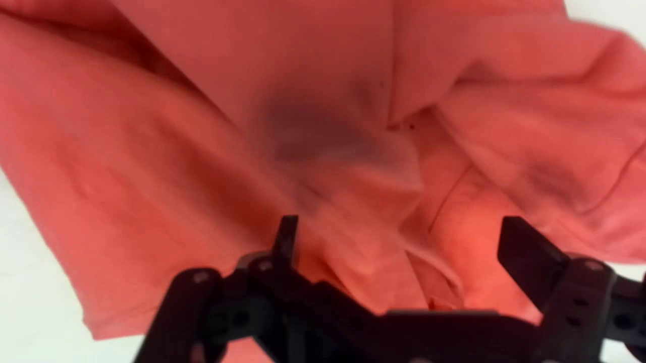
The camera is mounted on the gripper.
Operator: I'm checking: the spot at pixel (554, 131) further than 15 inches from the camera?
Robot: no
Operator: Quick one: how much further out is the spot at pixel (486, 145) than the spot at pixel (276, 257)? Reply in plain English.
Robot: Roughly 1.8 inches.
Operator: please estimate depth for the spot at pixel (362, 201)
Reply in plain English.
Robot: It's 6.4 inches away.
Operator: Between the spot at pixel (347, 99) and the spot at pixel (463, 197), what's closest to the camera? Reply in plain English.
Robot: the spot at pixel (347, 99)
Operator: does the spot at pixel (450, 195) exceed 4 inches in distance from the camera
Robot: yes
